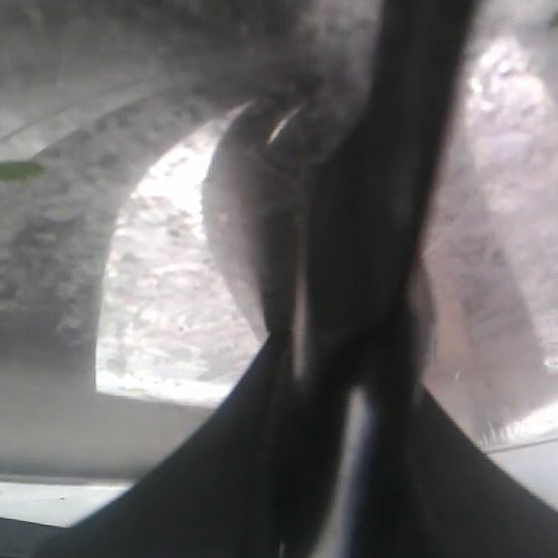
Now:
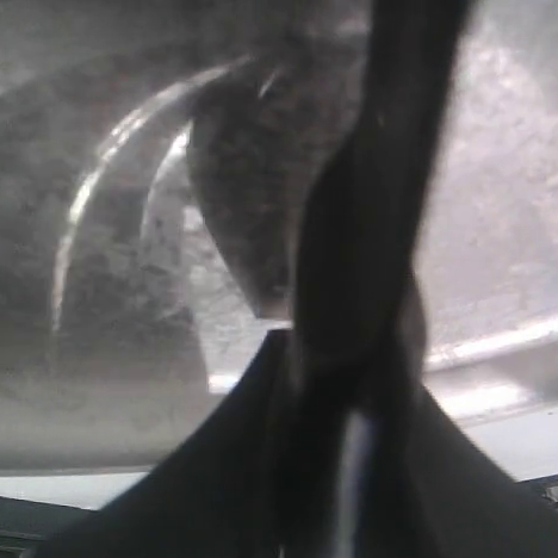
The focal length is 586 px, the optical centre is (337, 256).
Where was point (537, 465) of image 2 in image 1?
out of view
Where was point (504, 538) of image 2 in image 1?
on the gripper
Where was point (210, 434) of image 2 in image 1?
on the gripper
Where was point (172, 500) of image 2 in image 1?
on the gripper
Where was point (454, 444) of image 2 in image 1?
on the gripper
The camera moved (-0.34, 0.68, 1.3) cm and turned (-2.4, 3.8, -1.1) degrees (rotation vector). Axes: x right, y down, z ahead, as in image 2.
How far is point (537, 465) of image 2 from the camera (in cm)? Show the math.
Same point in image 1: out of view, so can't triangulate
Depth ≈ 38.1 cm
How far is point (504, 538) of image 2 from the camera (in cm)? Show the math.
Same point in image 1: it moves with the camera, so can't triangulate
Depth ≈ 6.1 cm
